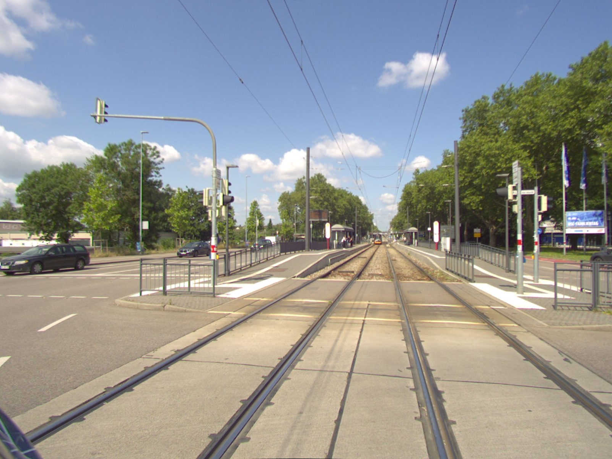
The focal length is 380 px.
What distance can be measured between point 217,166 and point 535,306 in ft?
31.8

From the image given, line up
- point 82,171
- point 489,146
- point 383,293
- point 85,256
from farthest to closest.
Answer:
point 82,171
point 489,146
point 85,256
point 383,293

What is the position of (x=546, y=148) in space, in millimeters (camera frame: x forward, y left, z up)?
(44398, -27740, 9025)

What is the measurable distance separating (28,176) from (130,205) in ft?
49.2

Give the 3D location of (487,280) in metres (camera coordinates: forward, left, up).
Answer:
(14.44, -6.83, -1.86)

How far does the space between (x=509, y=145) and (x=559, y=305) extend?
1403 inches

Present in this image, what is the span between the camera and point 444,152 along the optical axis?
71837 mm

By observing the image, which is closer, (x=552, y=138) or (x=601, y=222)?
(x=601, y=222)

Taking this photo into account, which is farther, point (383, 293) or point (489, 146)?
point (489, 146)

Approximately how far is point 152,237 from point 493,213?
51982 millimetres

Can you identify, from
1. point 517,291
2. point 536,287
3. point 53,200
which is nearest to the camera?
point 517,291

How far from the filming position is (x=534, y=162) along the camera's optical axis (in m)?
46.2

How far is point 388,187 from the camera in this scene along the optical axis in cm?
3033

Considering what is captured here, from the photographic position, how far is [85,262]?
22.5m

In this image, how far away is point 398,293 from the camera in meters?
10.8

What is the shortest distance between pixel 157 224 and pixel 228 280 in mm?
48165

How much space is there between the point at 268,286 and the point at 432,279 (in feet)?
21.8

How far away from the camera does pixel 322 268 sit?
72.9 feet

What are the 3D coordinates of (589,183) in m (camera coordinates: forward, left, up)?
(41.93, -30.76, 4.85)

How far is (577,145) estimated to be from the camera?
41815mm

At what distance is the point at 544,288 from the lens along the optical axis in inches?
497

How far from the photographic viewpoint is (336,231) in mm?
49123

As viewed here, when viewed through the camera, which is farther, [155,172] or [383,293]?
[155,172]
